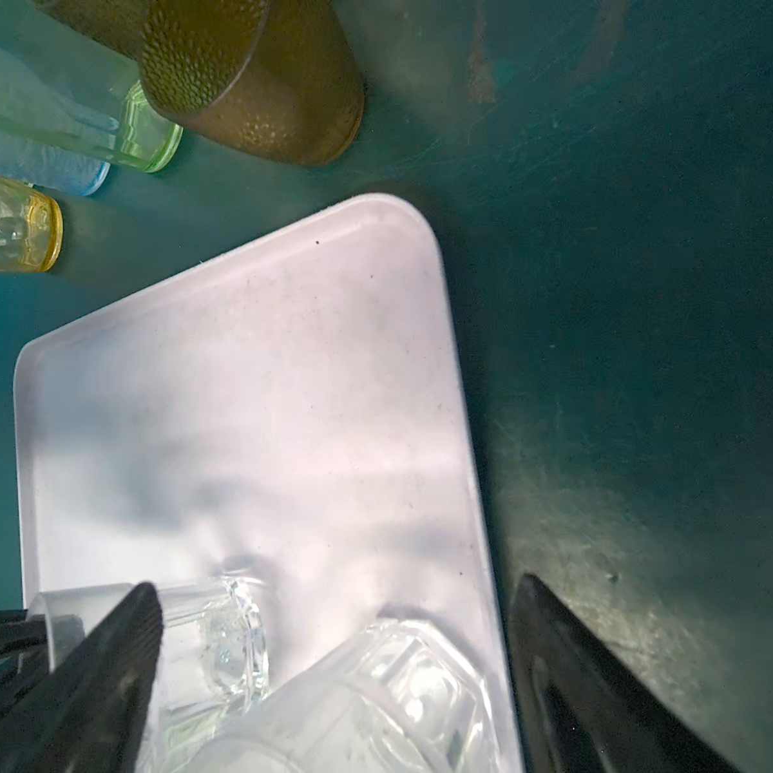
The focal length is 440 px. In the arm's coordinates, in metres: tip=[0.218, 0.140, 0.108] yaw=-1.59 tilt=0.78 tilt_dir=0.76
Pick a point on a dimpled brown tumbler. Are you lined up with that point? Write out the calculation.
Dimpled brown tumbler: at (252, 73)
Spot straight below the gripper: (458, 501)
Gap right in the image ≈ -0.044 m
Gap up in the image ≈ 0.141 m
Image right, in the arm's axes = (cos(yaw), sin(yaw)) = (cos(-1.59), sin(-1.59)) = (-0.019, -1.000)
Image up, in the arm's axes = (-sin(yaw), cos(yaw)) = (1.000, -0.019)
Move = gap right * image right + gap up * image up = -0.044 * (-0.019, -1.000) + 0.141 * (1.000, -0.019) = (0.142, 0.041) m
Goal = tip + move = (0.218, 0.140) + (0.142, 0.041) = (0.360, 0.181) m
Length of the move = sqrt(0.142^2 + 0.041^2) = 0.148 m
Lined up (within 0.02 m)? 0.148 >= 0.02, so no
